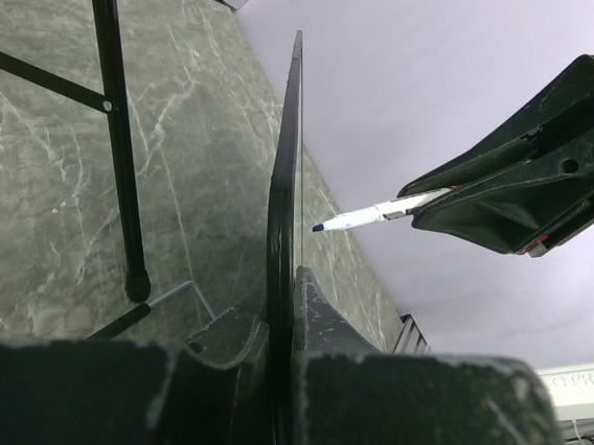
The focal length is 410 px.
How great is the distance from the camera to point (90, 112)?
39.5 cm

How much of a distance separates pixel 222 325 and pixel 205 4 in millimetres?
752

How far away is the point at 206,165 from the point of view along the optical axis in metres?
0.506

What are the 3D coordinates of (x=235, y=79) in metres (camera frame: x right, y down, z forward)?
(-0.100, -0.235, 0.677)

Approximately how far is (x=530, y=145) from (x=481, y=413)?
22.4 cm

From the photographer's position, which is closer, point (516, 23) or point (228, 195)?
point (228, 195)

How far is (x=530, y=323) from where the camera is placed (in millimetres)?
719

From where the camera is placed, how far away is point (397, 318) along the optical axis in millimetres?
775

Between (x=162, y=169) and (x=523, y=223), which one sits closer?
(x=523, y=223)

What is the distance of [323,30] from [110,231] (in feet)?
1.950

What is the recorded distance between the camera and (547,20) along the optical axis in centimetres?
62.2

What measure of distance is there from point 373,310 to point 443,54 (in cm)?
45.5

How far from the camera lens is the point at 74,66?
0.405 metres

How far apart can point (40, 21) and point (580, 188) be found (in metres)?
0.469

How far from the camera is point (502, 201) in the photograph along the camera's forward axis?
21.4cm

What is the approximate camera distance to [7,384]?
1.31 inches

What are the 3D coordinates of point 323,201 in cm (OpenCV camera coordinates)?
(4.8, -3.8, 73.9)

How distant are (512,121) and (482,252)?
57.0 centimetres

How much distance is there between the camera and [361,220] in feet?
0.655

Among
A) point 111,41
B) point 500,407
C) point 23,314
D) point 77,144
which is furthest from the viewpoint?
point 77,144

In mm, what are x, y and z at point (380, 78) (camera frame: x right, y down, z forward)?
(152, -262, 743)

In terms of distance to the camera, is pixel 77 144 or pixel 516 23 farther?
pixel 516 23

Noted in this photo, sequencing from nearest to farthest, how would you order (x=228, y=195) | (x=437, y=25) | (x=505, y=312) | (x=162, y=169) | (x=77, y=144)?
(x=77, y=144) < (x=162, y=169) < (x=228, y=195) < (x=437, y=25) < (x=505, y=312)
